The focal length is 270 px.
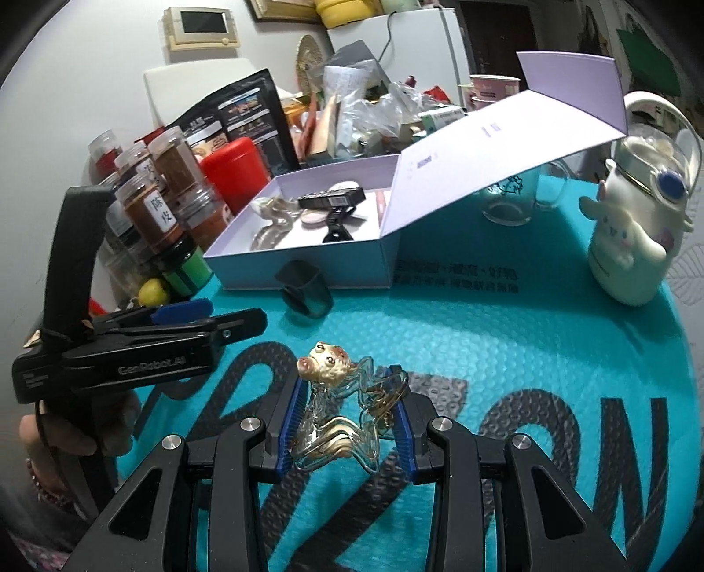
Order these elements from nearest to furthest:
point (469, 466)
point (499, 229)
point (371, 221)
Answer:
point (469, 466)
point (499, 229)
point (371, 221)

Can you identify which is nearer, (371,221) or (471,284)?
(471,284)

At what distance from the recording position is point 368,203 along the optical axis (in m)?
0.379

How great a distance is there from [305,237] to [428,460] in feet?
1.105

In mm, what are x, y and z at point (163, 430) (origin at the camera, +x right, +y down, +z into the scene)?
(-188, 133, 207)

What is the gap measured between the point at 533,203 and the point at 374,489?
33.1 cm

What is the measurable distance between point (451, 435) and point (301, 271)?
0.682 ft

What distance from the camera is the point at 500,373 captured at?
17.0 cm

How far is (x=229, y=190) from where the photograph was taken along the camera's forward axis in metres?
0.384

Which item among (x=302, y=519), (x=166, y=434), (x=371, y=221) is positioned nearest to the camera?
(x=302, y=519)

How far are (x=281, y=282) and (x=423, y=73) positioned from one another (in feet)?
3.407

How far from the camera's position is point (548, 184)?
31.4 centimetres

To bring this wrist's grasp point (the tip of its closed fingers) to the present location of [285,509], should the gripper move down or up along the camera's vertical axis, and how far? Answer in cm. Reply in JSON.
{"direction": "down", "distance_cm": 10.8}

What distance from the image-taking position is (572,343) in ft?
0.529

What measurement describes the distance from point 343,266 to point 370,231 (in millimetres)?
100

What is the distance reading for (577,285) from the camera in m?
0.193

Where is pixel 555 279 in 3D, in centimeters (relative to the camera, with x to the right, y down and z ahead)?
(20.3, -2.0, 20.6)

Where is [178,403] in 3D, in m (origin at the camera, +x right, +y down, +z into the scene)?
(-0.174, 0.107, 0.227)

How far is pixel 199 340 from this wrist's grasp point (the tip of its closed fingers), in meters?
0.075

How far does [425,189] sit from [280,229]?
22.6 cm

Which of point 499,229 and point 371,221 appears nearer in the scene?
point 499,229

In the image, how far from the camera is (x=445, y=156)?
0.231 metres

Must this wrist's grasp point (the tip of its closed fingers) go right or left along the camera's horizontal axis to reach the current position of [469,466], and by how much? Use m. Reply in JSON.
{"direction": "right", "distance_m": 0.032}

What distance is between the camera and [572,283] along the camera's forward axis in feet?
0.644

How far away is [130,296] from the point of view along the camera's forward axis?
0.382 meters

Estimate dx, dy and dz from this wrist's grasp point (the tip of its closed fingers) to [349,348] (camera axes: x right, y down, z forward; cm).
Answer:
(0.1, 0.4, 9.5)

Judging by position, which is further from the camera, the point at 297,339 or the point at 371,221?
the point at 371,221
